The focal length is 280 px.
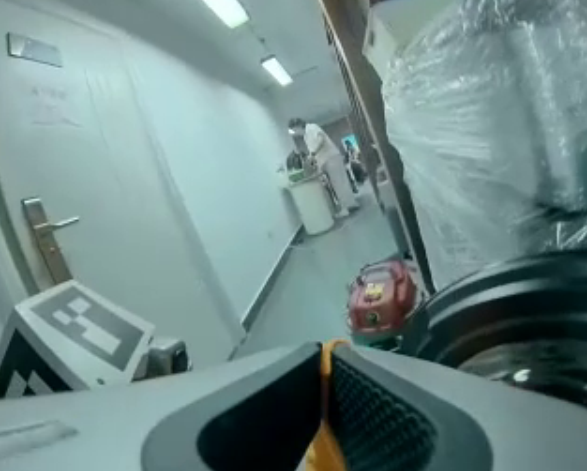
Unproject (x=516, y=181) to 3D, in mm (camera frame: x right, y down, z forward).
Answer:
(365, -85, 376)

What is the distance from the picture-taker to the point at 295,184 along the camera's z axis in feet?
11.925

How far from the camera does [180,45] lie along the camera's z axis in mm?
2216

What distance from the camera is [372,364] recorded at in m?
0.089

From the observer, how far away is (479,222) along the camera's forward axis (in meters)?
0.472

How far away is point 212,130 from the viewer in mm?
2438

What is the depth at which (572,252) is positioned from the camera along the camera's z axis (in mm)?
196

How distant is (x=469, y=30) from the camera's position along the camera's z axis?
32.7 cm

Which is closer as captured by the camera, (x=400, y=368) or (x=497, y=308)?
(x=400, y=368)

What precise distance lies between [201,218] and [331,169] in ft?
7.698

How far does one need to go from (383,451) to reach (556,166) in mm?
493

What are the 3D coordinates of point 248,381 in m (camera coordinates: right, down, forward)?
(-0.014, 0.045, 0.083)

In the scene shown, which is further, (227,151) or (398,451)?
(227,151)

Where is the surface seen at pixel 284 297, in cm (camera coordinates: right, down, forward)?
(-8.0, 50.0, 229.2)

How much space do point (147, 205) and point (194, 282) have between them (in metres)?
0.500

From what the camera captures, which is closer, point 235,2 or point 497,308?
point 497,308

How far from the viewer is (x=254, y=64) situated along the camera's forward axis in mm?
3638

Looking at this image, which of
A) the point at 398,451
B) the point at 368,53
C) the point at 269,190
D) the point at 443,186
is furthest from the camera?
the point at 269,190

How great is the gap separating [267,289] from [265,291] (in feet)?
0.157

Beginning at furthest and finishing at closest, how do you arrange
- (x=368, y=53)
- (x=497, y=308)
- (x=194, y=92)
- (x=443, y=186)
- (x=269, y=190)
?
(x=269, y=190)
(x=194, y=92)
(x=368, y=53)
(x=443, y=186)
(x=497, y=308)

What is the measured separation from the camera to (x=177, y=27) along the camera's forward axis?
87.01 inches

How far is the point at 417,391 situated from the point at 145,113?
76.20 inches

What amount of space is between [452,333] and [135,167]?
5.159 ft
